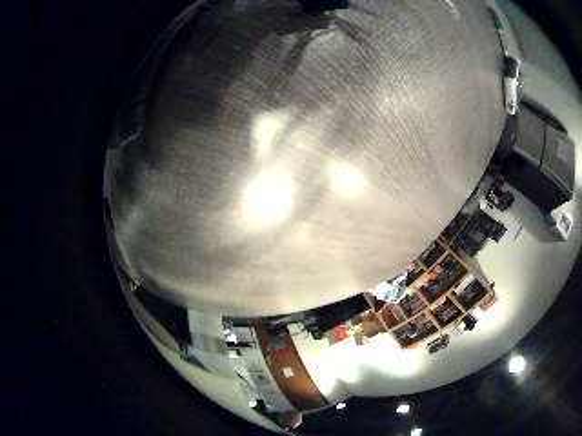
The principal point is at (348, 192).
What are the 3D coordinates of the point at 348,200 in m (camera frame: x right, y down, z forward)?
(-0.001, 0.007, 0.104)

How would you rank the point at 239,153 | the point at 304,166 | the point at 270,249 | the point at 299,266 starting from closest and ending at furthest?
the point at 239,153 < the point at 304,166 < the point at 270,249 < the point at 299,266

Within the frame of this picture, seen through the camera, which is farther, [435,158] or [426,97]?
[435,158]

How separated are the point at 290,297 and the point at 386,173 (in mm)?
208

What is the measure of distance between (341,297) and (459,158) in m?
0.354

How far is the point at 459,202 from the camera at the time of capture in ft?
1.021

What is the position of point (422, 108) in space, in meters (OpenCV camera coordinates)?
(0.058, -0.066, 0.088)

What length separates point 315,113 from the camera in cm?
6.1

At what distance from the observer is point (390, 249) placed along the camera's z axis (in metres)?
0.212

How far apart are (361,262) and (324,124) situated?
18.4 cm

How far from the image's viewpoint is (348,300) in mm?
1948

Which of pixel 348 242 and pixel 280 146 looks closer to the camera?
pixel 280 146

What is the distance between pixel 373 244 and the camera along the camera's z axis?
16.9 centimetres

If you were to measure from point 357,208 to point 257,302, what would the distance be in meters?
0.195

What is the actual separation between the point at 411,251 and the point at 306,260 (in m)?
0.285

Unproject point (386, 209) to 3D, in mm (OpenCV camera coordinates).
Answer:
(38, 18, 137)

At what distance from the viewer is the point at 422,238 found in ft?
0.958

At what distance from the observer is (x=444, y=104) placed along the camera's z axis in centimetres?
9.6

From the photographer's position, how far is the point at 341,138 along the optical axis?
7.5 centimetres

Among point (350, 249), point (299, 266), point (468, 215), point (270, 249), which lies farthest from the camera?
point (468, 215)

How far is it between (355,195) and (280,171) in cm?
5.7

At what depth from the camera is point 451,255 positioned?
137.2cm

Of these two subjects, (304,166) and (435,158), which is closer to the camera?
(304,166)
